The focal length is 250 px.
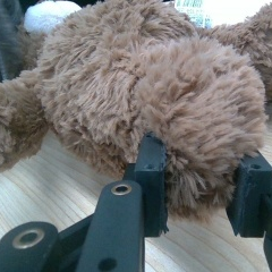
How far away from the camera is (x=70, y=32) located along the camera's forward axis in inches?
6.34

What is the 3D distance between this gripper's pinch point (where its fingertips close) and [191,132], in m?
0.029

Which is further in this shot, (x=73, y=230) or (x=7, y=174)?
(x=7, y=174)

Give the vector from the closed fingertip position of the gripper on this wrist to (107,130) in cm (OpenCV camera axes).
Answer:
(-3.7, -1.1, 0.1)

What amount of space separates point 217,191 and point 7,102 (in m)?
0.148

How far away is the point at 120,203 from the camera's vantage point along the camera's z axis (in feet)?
0.217

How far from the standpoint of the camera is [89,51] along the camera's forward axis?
0.141 metres

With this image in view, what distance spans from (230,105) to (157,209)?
0.143 ft

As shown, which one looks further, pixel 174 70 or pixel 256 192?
pixel 174 70

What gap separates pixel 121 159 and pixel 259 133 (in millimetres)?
67

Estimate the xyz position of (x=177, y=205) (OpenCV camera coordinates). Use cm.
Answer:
(1.5, 2.5, 8.6)

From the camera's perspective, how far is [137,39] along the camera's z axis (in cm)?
13.6

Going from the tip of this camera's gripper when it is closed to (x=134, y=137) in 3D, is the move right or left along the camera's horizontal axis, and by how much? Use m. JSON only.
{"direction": "left", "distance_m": 0.026}

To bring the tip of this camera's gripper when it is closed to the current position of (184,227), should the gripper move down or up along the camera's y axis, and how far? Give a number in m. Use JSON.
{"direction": "down", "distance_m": 0.050}

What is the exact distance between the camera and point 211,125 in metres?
0.082

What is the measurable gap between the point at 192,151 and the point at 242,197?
2.2 cm

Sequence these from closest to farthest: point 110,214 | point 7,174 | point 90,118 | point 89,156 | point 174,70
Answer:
1. point 110,214
2. point 174,70
3. point 90,118
4. point 89,156
5. point 7,174

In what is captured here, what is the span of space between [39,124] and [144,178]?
133 millimetres

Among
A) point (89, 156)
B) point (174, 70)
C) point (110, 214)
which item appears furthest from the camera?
point (89, 156)

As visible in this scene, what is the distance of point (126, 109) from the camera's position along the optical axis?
3.98 inches

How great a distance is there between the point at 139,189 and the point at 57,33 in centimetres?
14.0

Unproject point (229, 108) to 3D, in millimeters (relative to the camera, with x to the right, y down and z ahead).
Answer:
(33, -10, 83)

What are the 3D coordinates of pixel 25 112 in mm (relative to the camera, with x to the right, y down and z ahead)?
(-74, -16, 179)

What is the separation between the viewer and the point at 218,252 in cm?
13.5

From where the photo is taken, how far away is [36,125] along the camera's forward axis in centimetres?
18.5

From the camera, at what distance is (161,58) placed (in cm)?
10.2

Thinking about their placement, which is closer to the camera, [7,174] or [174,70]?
[174,70]
